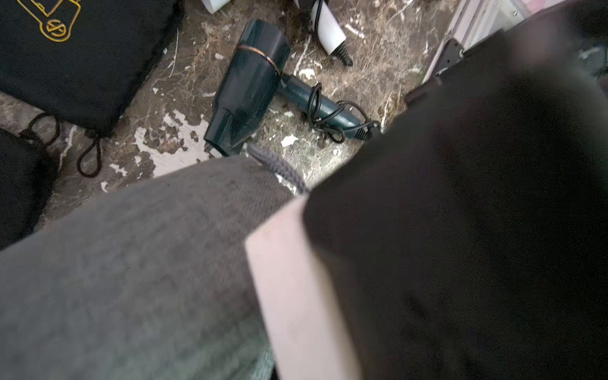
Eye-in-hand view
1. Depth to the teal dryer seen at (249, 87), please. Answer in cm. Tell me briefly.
About 28 centimetres from the camera.
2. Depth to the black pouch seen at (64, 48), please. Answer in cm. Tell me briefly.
About 27 centimetres from the camera.
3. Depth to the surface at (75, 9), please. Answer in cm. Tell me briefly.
About 28 centimetres from the camera.
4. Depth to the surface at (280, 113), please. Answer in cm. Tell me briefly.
About 36 centimetres from the camera.
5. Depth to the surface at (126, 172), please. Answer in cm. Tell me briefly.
About 29 centimetres from the camera.
